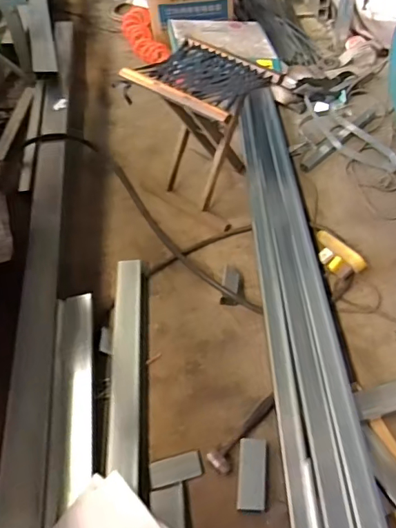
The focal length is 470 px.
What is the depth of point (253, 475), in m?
0.92
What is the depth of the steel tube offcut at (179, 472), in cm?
94.2
